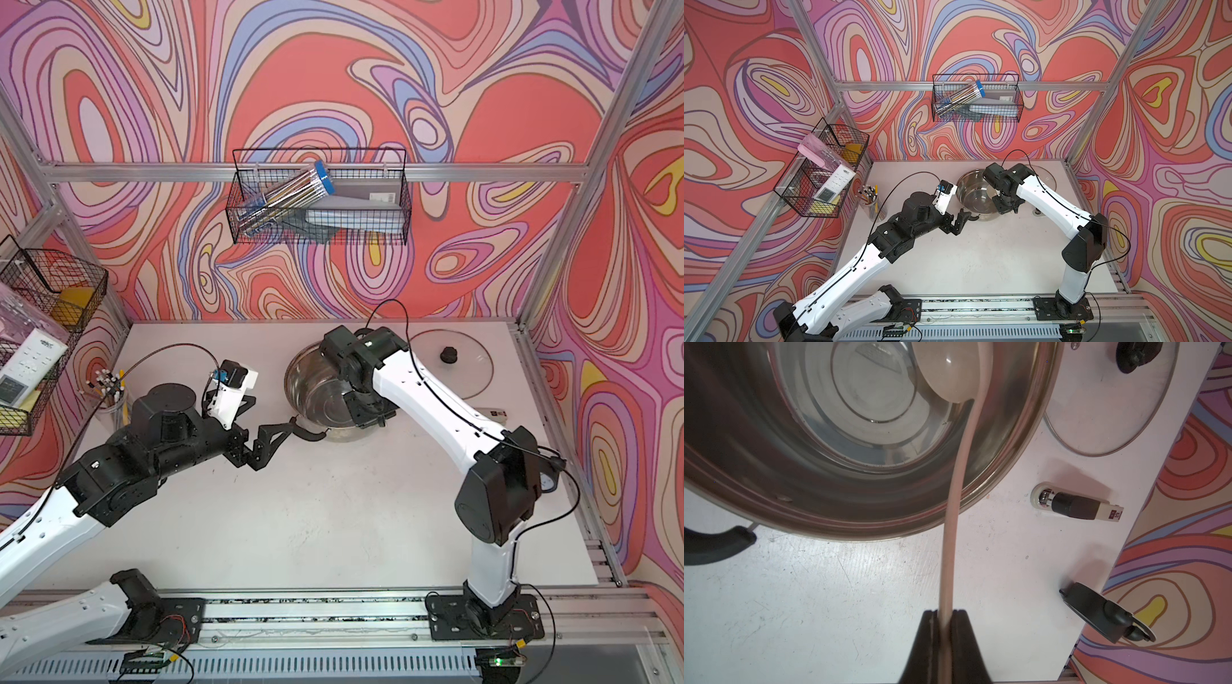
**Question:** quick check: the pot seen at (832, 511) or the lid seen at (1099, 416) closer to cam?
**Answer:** the pot

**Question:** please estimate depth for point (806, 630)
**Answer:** 10.3 inches

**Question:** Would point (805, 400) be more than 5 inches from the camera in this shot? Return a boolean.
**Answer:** true

